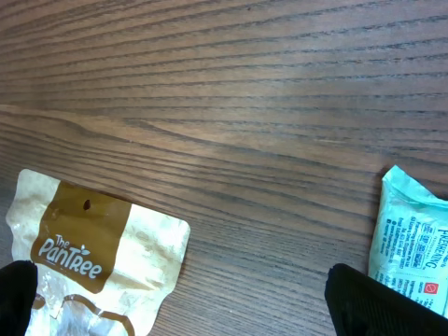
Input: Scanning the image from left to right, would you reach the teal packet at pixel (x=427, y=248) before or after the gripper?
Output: After
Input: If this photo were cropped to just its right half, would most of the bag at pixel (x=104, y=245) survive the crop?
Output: No
